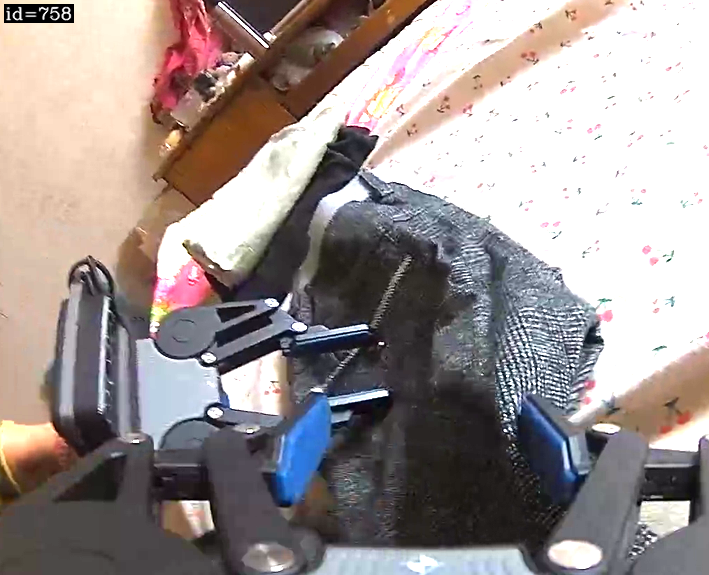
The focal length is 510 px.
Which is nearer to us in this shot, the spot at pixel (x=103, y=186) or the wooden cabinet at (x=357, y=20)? The wooden cabinet at (x=357, y=20).
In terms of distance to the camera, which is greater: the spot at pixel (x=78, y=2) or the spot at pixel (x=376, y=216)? The spot at pixel (x=78, y=2).
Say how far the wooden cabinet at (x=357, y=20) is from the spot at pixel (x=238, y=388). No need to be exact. Roughly 114 centimeters.
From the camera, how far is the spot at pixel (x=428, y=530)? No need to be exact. Roughly 23 centimeters.
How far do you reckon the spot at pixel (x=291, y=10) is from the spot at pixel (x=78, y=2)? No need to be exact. Roughly 75 centimeters.
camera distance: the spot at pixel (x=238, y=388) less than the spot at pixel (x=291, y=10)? Yep.
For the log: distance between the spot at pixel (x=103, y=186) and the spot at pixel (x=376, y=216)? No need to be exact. Roughly 164 centimeters.
